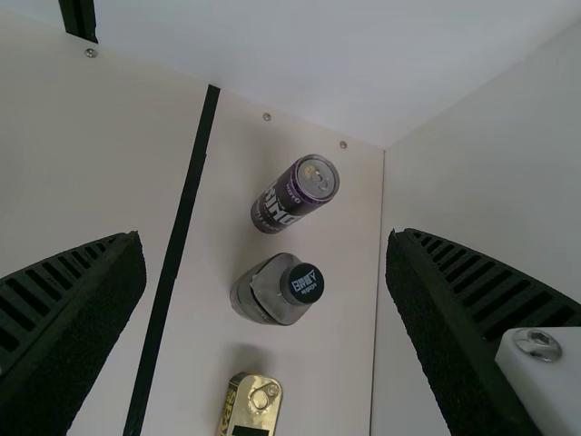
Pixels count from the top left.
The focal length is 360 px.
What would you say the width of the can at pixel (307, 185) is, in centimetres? 5.4 cm
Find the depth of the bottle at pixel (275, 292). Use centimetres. 35.0 cm
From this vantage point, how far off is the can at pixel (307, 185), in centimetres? 38.1 cm
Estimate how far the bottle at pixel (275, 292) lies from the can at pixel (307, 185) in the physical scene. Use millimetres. 117 mm
